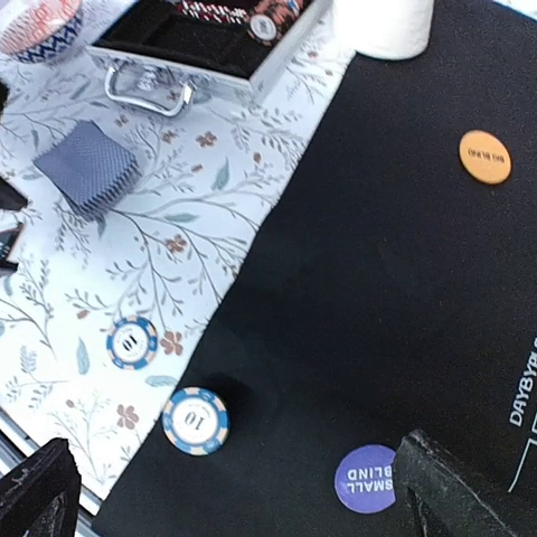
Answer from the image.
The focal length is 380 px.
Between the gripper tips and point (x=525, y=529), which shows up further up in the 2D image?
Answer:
the gripper tips
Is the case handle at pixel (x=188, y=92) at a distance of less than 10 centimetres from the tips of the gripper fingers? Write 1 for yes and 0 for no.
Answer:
0
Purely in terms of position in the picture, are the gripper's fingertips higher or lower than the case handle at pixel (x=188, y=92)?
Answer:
lower
